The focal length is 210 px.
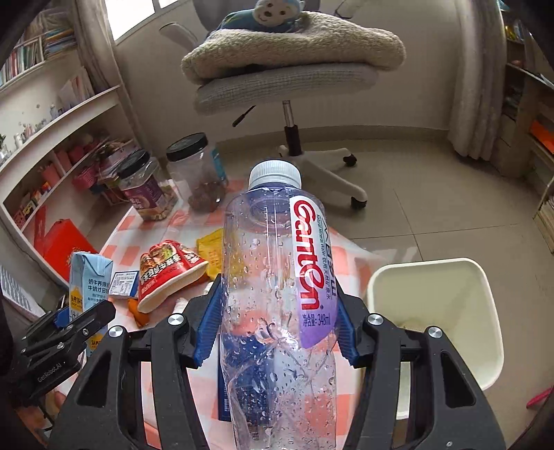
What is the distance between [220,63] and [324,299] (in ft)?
1.63

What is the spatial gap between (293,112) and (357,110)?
37.4 cm

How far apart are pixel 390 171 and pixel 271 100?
712 millimetres

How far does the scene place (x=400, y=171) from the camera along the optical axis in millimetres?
860

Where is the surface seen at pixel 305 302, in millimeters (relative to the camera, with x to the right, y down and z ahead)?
(12, 33, 89)

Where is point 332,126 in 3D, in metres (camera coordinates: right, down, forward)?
(0.321, -0.580, 1.116)

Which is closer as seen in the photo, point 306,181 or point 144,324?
point 144,324

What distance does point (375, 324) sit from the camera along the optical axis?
2.88 inches

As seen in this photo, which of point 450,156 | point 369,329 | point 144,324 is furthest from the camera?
point 450,156

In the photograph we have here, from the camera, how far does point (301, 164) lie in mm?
758

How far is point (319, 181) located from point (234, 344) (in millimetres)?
720

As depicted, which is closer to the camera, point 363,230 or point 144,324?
point 144,324

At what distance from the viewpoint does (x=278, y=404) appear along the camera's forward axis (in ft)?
0.22

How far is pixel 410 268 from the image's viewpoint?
0.897 feet

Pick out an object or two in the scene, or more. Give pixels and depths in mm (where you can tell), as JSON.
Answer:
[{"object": "yellow wrapper", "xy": [211, 253], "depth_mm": 358}, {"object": "red instant-noodle cup", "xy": [166, 273], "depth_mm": 283}, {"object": "cream plastic bin", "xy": [450, 305], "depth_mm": 280}, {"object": "clear water bottle", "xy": [277, 294]}, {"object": "swivel chair", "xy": [284, 87], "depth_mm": 369}]

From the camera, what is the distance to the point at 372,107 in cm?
99.5

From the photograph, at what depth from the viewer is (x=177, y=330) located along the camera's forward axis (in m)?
0.07

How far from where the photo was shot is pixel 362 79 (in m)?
0.37
